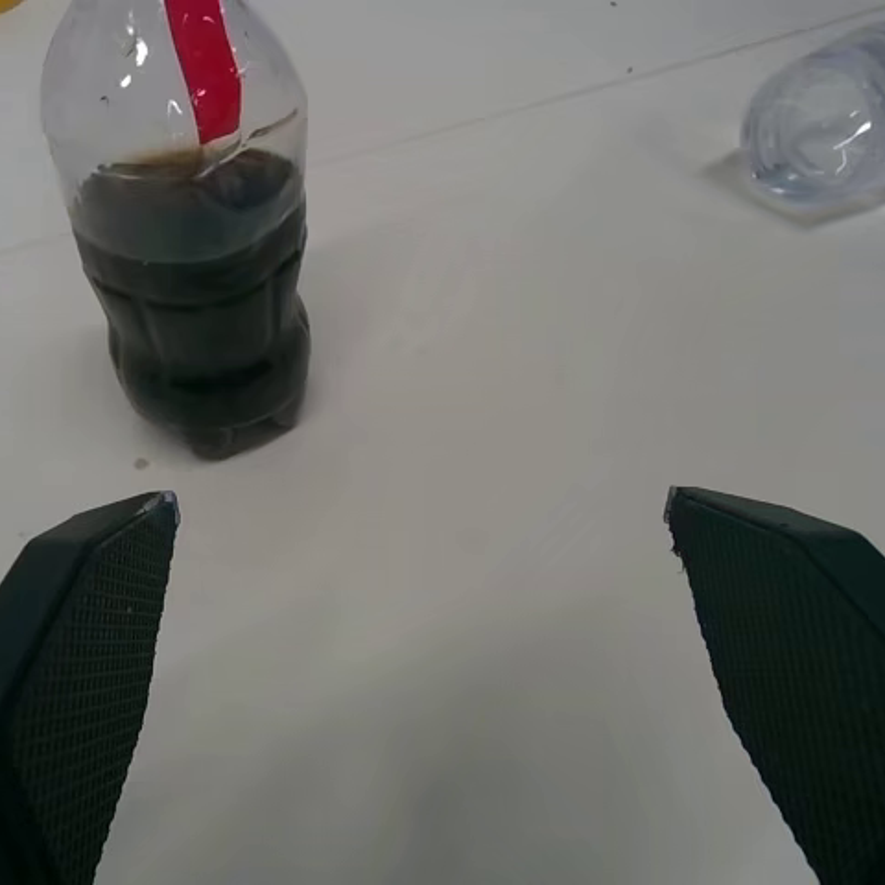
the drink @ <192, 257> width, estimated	53 millimetres
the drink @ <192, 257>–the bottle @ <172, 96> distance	36 millimetres
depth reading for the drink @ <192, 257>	177 millimetres
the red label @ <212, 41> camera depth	148 millimetres
